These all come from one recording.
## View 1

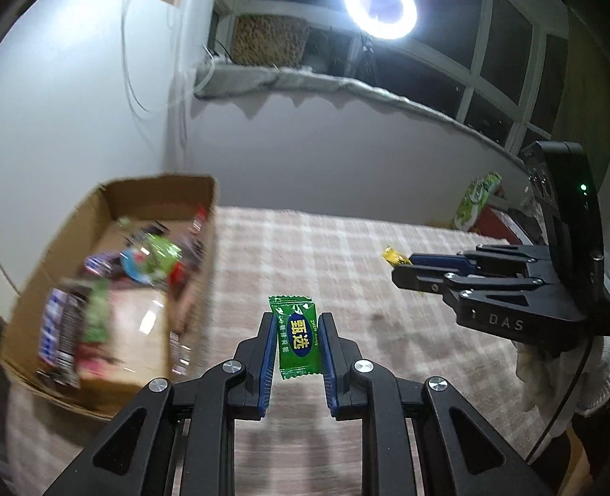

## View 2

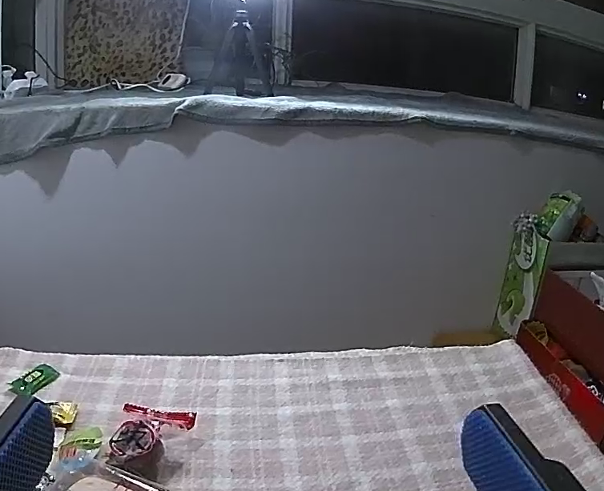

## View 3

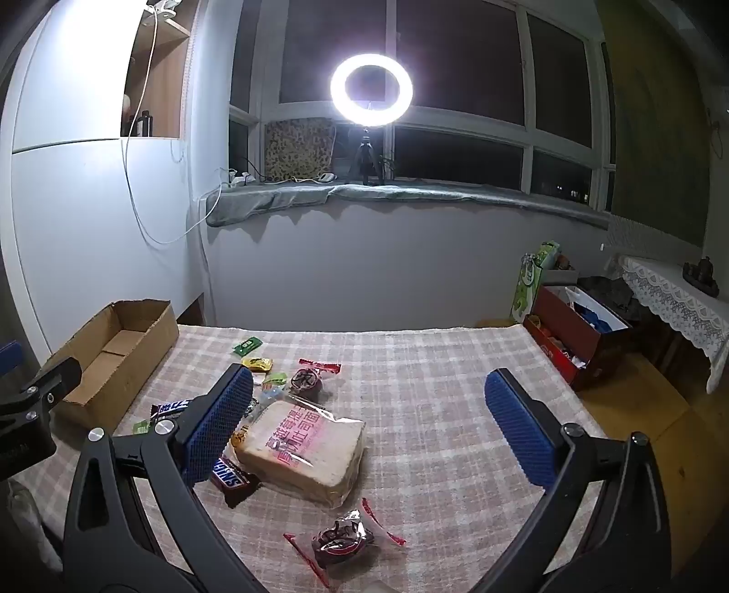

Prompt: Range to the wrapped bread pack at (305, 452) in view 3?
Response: around 20.5 cm

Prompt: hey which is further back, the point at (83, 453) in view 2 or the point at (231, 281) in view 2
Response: the point at (231, 281) in view 2

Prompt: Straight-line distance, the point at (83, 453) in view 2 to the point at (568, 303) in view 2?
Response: around 78.9 cm

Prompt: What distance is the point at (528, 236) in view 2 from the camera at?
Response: around 88.2 cm

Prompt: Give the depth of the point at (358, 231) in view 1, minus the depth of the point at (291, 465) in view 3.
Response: 14.5 cm

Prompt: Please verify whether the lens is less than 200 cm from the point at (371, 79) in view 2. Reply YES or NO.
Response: YES

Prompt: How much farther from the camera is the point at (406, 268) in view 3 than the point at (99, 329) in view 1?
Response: 73.7 cm

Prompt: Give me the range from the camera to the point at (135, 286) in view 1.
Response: around 15.6 cm

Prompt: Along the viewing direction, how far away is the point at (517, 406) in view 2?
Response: around 38.9 cm

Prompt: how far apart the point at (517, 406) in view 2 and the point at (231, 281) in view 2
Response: around 57.4 cm

